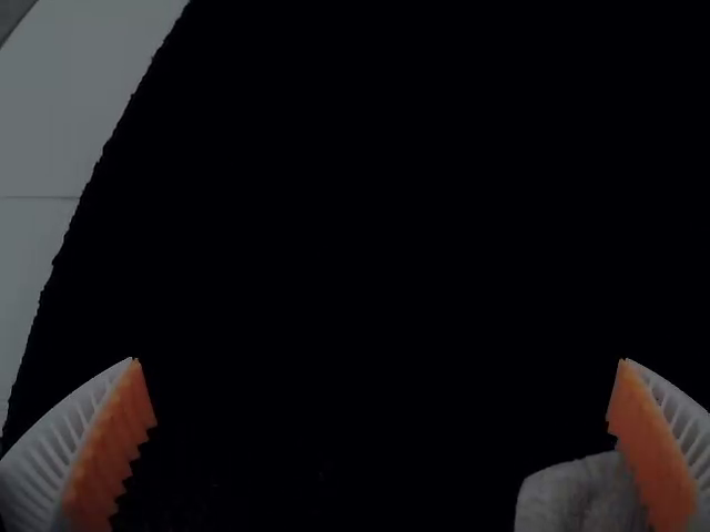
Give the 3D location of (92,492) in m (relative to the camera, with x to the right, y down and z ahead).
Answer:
(-0.051, 0.038, 0.088)

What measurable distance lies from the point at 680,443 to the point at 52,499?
0.105 metres

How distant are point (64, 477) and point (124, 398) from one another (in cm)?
2.5

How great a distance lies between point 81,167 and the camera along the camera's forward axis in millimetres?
308

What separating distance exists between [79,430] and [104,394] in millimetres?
11

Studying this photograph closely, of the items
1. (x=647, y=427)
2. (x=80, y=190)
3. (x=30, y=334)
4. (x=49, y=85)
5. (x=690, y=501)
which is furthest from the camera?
(x=49, y=85)

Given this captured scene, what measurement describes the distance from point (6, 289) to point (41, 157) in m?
0.094

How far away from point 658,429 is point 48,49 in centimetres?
46.7

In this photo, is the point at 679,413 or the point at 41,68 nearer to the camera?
the point at 679,413

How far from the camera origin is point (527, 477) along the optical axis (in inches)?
8.03

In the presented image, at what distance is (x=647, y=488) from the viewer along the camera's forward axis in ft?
0.328

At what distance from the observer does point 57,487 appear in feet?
0.262

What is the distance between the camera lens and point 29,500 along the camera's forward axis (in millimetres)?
76

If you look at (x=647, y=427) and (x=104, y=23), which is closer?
(x=647, y=427)

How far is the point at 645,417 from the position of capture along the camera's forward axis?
0.337ft

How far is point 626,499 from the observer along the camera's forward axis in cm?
18.3

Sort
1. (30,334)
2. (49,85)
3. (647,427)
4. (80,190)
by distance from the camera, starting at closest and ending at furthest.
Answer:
(647,427)
(30,334)
(80,190)
(49,85)

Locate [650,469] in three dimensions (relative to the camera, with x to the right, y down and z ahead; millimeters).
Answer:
(49, 36, 99)

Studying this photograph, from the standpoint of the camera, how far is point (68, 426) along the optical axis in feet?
0.301

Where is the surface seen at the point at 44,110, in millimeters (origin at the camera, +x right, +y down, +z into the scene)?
(-231, -113, 336)

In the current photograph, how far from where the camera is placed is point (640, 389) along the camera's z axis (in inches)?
4.21

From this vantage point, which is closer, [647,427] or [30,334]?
[647,427]

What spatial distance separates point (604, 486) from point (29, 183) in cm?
33.8
